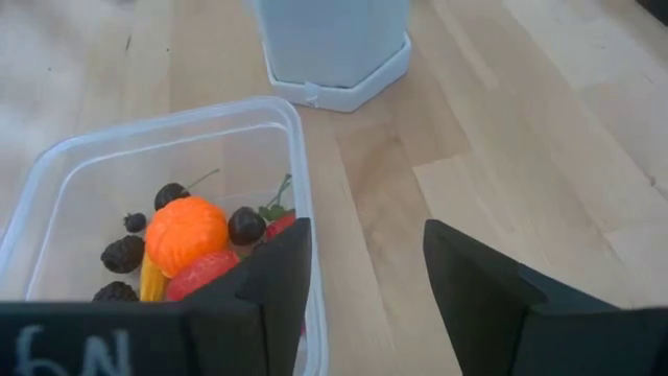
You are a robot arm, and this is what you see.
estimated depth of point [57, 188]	8.2in.
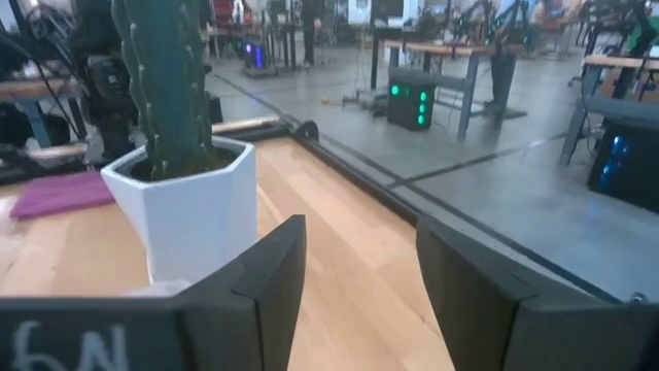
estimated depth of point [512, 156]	105.3in.
